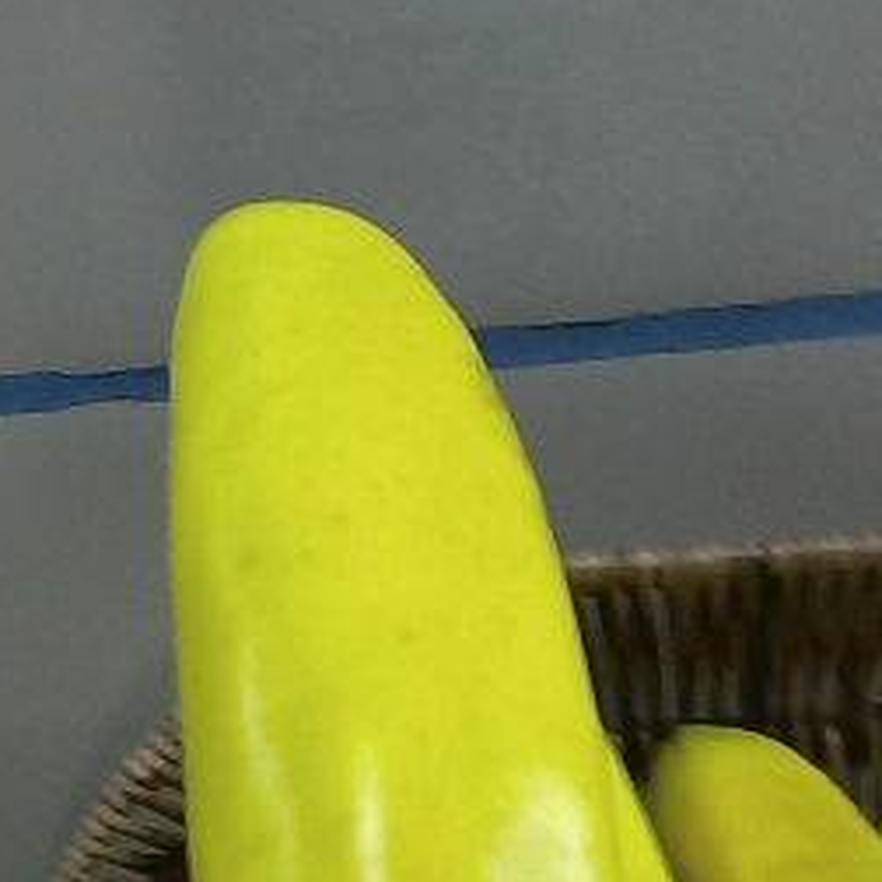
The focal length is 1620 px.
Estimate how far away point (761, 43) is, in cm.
38.0
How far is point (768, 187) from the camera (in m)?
0.372
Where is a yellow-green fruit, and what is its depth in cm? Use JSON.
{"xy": [404, 838], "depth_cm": 12.6}
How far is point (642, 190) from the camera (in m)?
0.377
